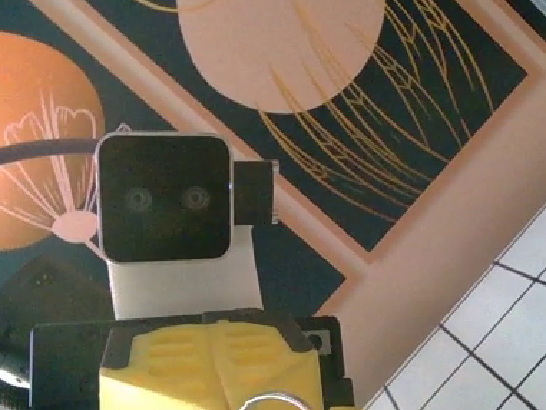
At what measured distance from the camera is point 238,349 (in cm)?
14.2

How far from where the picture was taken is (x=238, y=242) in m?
0.197

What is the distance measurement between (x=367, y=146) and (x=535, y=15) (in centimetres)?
27.1

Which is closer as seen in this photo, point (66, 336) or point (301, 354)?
point (301, 354)

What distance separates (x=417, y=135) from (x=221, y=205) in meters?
0.562

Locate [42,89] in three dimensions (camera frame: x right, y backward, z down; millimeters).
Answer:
(-272, -698, -136)

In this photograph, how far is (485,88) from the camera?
70.8 cm

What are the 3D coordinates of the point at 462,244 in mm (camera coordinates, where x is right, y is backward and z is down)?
(245, -714, 51)

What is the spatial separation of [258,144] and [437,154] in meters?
0.227

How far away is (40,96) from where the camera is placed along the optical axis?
0.699 m

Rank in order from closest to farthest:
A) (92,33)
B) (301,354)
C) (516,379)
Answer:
(301,354) → (516,379) → (92,33)

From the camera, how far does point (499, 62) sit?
2.317 ft

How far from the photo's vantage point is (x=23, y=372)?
239 mm

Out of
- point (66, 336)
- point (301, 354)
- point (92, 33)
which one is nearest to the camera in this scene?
point (301, 354)

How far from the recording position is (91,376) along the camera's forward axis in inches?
6.85

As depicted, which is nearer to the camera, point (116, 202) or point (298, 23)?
point (116, 202)

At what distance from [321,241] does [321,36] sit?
0.832 feet

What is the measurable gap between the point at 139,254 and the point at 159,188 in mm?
23

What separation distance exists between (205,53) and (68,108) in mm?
177

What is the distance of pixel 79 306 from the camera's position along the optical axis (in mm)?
256

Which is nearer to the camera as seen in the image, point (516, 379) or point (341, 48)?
point (516, 379)

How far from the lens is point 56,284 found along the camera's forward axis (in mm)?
260

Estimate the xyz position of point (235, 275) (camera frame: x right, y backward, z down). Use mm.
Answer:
(-13, -197, 25)
